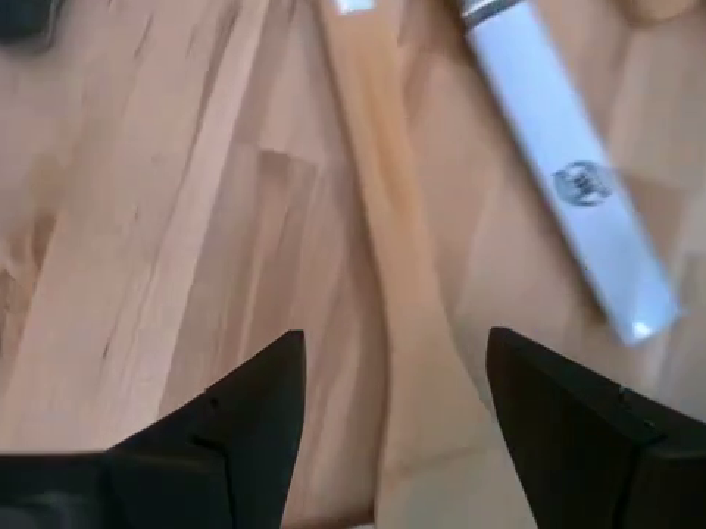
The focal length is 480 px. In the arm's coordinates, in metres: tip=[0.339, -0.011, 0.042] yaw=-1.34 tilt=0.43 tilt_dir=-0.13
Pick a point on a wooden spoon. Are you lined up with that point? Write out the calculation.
Wooden spoon: pixel (397, 307)
Going straight down, the gripper lands at: (365, 326)
Offset right in the image ≈ 0.011 m
Offset up in the image ≈ 0.007 m
Image right, in the arm's axes = (cos(yaw), sin(yaw)) = (cos(-1.34), sin(-1.34)) = (0.229, -0.973)
Image up, in the arm's axes = (-sin(yaw), cos(yaw)) = (0.973, 0.229)
Move = offset right × image right + offset up × image up = 0.011 × (0.229, -0.973) + 0.007 × (0.973, 0.229) = (0.009, -0.009) m
Target = tip + move = (0.339, -0.011) + (0.009, -0.009) = (0.348, -0.020) m
Distance to move = √(0.009² + (-0.009)²) = 0.013 m
Lined up (within 0.02 m)? 0.013 < 0.02, so yes
